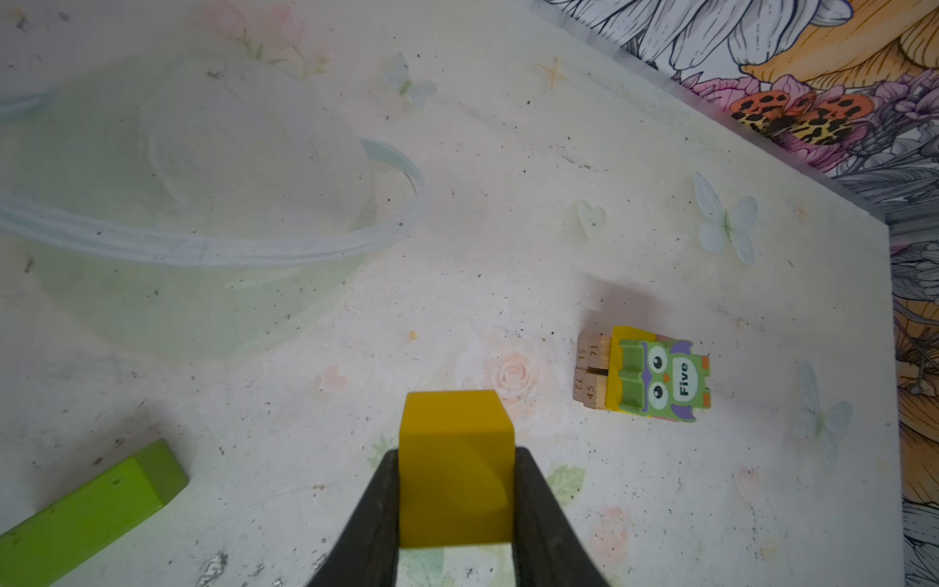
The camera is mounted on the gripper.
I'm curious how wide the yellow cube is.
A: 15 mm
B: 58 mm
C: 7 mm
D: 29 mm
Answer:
D
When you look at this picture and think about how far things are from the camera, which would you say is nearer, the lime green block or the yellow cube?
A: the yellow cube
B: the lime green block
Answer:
A
